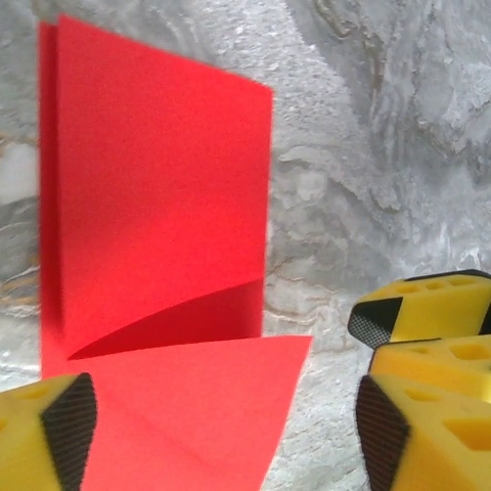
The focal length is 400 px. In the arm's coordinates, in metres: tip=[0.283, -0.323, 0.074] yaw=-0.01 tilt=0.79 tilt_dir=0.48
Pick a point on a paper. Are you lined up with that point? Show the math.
Paper: at (159, 184)
Going straight down, the gripper lands at: (110, 335)
Offset right in the picture ≈ 0.019 m
Offset up in the picture ≈ 0.051 m
Picture right, in the arm's axes = (cos(yaw), sin(yaw)) = (cos(-0.01), sin(-0.01)) = (1.000, -0.010)
Picture up, in the arm's axes = (-sin(yaw), cos(yaw)) = (0.010, 1.000)
Move = offset right · picture right + offset up · picture up = 0.019 · (1.000, -0.010) + 0.051 · (0.010, 1.000) = (0.020, 0.051) m
New position = tip + move = (0.283, -0.323) + (0.020, 0.051) = (0.303, -0.272) m
Distance to move = √(0.020² + 0.051²) = 0.055 m
Lined up (within 0.02 m)? 0.055 ≥ 0.02, so no
